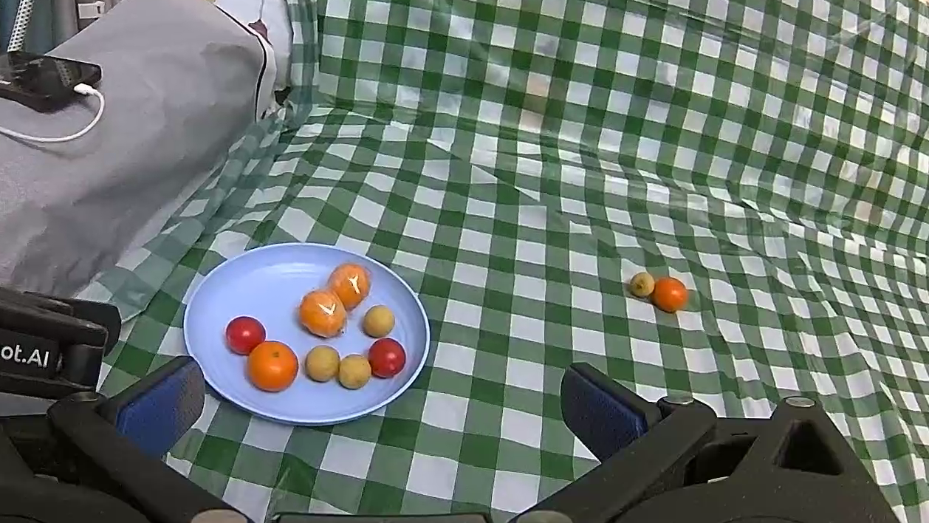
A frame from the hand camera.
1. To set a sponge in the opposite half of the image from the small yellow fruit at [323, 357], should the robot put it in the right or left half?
right
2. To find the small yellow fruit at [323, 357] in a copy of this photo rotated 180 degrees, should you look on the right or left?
right
